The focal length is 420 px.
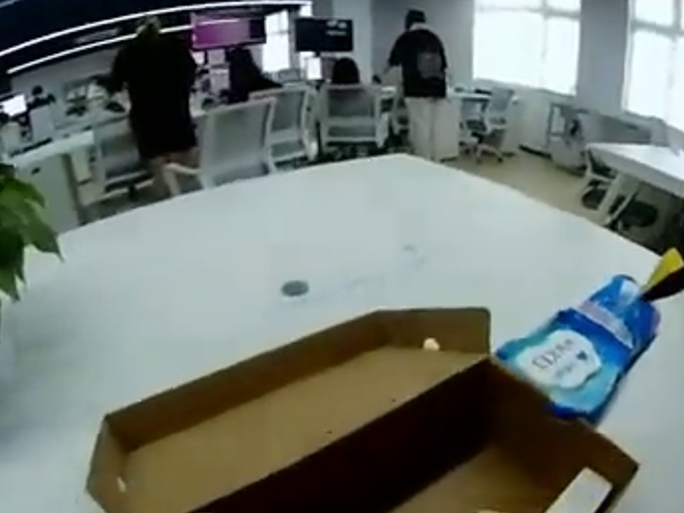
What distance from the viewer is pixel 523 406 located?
0.941ft

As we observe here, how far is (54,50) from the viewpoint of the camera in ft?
15.191

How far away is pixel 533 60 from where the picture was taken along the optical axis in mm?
4635

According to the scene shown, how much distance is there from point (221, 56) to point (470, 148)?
2946 millimetres

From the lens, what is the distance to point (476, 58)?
531.5 centimetres

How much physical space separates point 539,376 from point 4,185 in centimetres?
64.6

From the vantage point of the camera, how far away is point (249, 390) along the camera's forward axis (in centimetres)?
37.0

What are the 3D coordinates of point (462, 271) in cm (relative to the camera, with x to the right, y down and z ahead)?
(18.1, 1.9, 61.9)

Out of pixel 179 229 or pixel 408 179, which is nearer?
pixel 179 229

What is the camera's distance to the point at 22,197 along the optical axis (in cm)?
41.3

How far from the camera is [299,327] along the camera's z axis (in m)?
0.500

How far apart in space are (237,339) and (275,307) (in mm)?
76

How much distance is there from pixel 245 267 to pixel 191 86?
2302 mm

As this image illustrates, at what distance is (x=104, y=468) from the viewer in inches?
8.63

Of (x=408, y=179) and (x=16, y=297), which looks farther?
(x=408, y=179)

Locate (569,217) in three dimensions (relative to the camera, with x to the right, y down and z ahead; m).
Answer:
(0.510, -0.106, 0.853)

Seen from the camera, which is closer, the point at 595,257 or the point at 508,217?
the point at 595,257

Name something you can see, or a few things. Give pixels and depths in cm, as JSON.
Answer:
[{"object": "open shoe box", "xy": [352, 480], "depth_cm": 26.1}, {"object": "blue packet", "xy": [585, 342], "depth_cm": 40.4}, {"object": "white table", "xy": [352, 239], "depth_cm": 72.6}]
